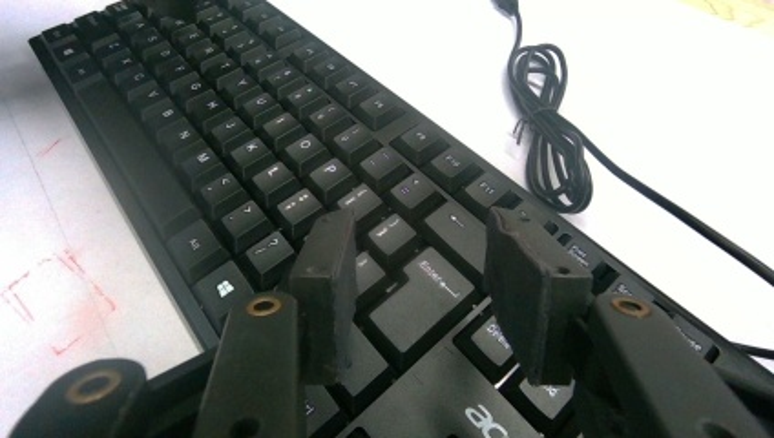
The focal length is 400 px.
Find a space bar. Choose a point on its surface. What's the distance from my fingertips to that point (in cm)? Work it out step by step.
Where the fingertips would meet: at (417, 241), depth ~ 11.2 cm
Space bar: at (165, 201), depth ~ 15.9 cm
Forward = object depth - fingertip depth = 15.9 - 11.2 = 4.7 cm
Right of the fingertips ~ -9.8 cm
Down from the fingertips ~ -1.3 cm
Distance = sqrt(forward**2 + right**2 + down**2) = sqrt(4.7**2 + (-9.8)**2 + (-1.3)**2) = 10.9 cm
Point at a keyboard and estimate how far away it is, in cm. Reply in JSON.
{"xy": [249, 135], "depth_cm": 17.8}
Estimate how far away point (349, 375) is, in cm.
11.9
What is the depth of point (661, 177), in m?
0.187
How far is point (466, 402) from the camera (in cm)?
11.7
